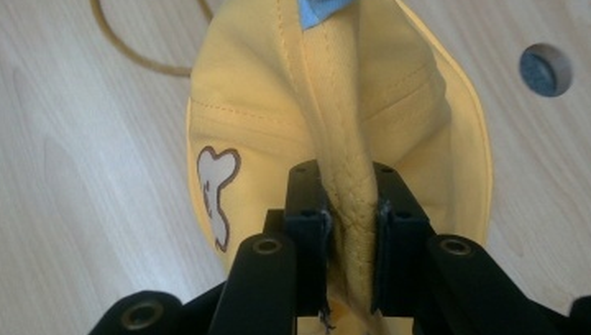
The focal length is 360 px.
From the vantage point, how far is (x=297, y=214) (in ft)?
0.256

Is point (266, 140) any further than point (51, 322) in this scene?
No

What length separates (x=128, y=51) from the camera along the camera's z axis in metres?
0.281

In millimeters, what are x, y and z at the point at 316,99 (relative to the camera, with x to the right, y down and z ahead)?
(5, -17, 87)

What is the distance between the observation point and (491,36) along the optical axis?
1.007ft

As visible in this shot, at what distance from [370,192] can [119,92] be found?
252 millimetres

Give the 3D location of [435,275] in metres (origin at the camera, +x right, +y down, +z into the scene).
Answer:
(0.026, 0.020, 0.065)

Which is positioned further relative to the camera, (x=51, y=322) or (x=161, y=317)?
(x=51, y=322)

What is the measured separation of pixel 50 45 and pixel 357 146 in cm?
29.4

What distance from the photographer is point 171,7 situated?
291 millimetres

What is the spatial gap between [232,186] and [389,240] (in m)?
0.080

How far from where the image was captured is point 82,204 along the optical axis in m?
0.260

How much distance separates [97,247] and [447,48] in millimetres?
316

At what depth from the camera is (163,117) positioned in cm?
27.5

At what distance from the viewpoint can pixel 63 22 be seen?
28.3 cm

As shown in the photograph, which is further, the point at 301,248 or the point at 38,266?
the point at 38,266

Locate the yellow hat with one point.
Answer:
(319,119)

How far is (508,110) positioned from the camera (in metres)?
0.295
